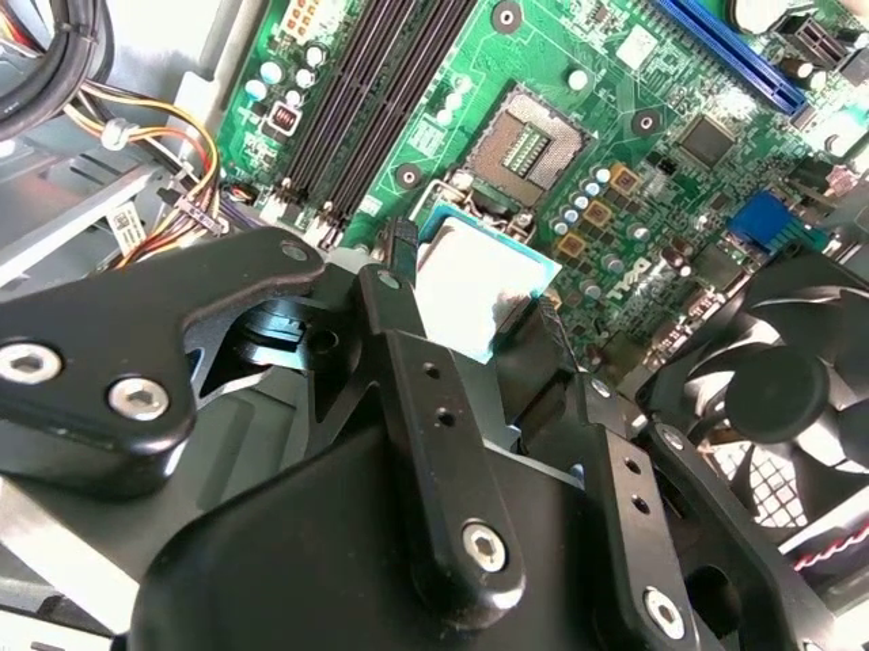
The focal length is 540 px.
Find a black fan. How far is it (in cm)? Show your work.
Position in the image: (774, 373)
Opposite edges: (752, 441), (859, 279)
Size in the image = sqrt((859 - 752)**2 + (441 - 279)**2) = 194 px
Real size ~ 6.6 cm
Distance = focal length * real size / size in the image = 540 * 6.6 / 194 = 18.4 cm
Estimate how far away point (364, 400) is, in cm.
9.2
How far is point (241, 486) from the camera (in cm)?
26.1
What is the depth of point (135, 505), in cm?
6.4
